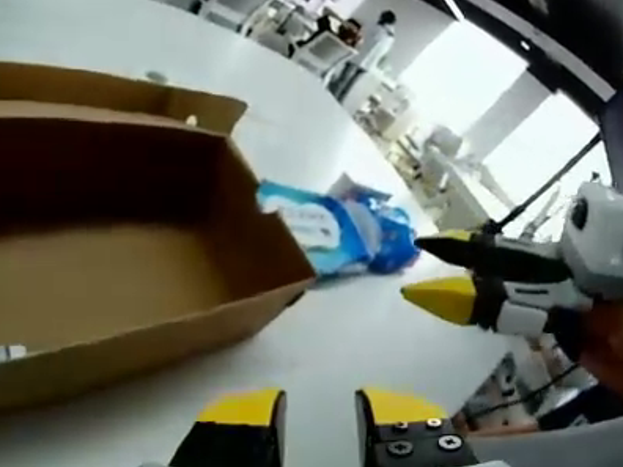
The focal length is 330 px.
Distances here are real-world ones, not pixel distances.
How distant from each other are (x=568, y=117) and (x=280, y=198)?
4.914 m

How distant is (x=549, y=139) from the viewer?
3.571 m

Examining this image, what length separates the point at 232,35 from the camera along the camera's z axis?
913 millimetres

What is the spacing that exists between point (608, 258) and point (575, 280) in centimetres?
3.3

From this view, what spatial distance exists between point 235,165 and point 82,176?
0.128 m

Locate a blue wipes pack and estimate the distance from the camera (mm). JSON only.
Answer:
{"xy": [337, 227], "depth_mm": 419}

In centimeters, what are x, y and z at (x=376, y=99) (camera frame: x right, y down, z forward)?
(88.1, -184.2, 426.2)

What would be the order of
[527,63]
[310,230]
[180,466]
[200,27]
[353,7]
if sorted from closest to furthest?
[180,466] < [310,230] < [200,27] < [527,63] < [353,7]

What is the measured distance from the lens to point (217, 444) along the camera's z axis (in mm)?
71

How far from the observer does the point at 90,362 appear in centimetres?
12.4

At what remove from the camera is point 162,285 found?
243 millimetres

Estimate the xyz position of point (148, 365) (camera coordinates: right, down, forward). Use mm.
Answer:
(-104, 83, 182)

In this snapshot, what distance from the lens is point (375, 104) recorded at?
426.4cm

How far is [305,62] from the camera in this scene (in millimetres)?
2846

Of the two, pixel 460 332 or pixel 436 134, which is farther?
pixel 436 134

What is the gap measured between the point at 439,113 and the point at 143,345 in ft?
16.886

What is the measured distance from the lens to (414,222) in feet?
2.419

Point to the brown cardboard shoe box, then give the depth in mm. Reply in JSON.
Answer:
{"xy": [77, 261], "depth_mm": 203}

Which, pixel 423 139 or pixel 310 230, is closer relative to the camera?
pixel 310 230
